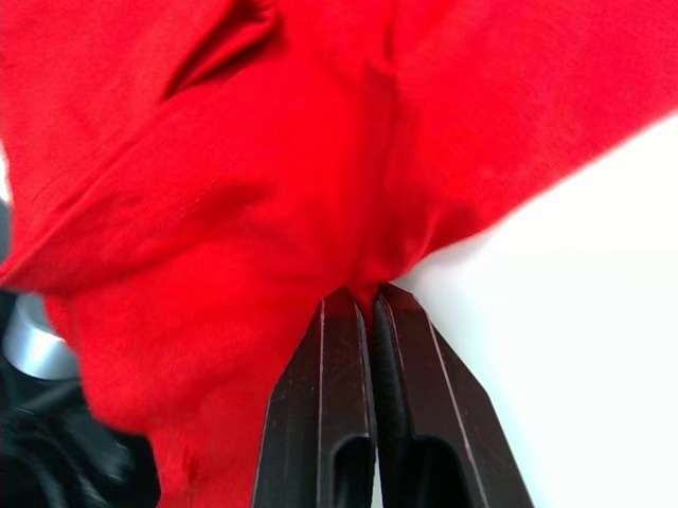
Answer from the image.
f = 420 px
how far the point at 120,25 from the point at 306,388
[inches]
roughly 4.3 inches
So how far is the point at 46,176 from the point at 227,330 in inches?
I get 2.6 inches.
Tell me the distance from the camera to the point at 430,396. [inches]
Roughly 2.4 inches.
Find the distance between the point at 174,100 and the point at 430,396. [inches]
Straight line: 3.4 inches.
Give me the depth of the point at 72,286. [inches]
4.2 inches, roughly.
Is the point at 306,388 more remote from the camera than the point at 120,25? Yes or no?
no
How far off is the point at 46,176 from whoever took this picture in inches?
4.3 inches or so.
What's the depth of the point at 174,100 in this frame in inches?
I'd say 3.8 inches.
